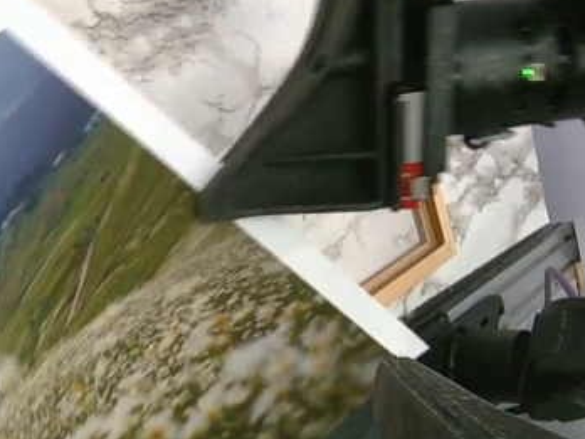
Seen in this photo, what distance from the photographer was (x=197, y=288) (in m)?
0.321

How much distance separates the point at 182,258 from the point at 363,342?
4.14 inches

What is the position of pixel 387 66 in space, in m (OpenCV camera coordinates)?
(0.036, -0.059, 0.270)

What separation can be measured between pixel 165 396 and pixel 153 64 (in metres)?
0.192

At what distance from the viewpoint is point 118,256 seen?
0.989 feet

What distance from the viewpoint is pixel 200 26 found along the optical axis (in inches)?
16.66

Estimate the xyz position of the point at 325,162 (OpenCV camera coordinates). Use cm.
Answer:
(1.3, -2.4, 28.9)

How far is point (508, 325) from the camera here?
673 mm

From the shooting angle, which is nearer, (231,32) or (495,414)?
(495,414)

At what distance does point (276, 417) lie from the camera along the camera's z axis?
352 mm

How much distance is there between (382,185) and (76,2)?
197mm

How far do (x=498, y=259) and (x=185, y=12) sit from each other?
1.397 ft

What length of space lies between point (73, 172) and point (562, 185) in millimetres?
670

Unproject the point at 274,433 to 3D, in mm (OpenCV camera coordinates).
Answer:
(-10, 118, 354)

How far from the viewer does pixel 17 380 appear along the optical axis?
0.951 feet

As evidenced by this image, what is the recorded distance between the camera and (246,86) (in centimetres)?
44.8

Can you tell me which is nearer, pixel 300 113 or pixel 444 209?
pixel 300 113

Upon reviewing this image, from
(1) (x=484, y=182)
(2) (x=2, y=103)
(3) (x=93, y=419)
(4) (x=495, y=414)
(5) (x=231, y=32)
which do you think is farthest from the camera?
(1) (x=484, y=182)

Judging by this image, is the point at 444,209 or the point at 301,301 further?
the point at 444,209

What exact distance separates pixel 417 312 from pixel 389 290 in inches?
2.83

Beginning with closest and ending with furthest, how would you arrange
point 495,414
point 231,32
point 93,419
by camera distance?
1. point 495,414
2. point 93,419
3. point 231,32

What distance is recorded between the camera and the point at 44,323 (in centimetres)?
29.4

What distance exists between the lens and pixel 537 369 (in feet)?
1.672
